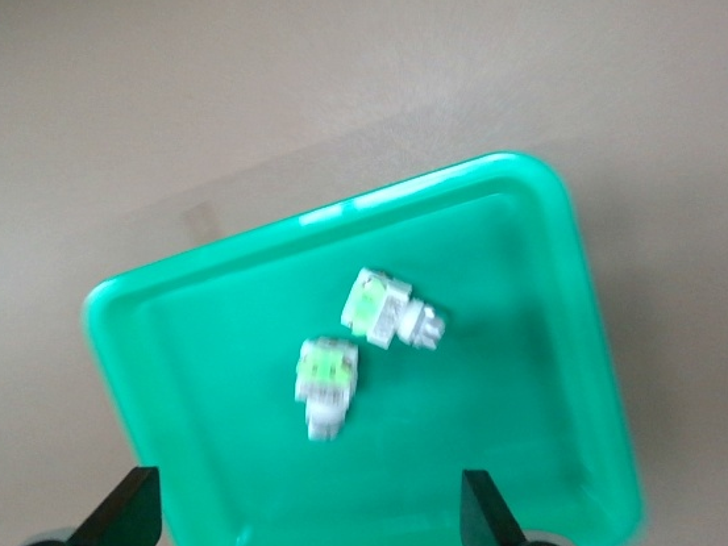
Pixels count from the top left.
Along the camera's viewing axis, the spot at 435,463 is 377 millimeters out.
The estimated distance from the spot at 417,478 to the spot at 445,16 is 317 millimeters.
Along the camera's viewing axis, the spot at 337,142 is 338 millimeters out.
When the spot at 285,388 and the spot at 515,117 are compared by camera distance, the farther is the spot at 285,388.
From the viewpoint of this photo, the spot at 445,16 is 310 millimeters away.
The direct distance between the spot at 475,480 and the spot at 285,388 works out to 262 millimeters.
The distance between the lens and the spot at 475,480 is 139 millimeters.
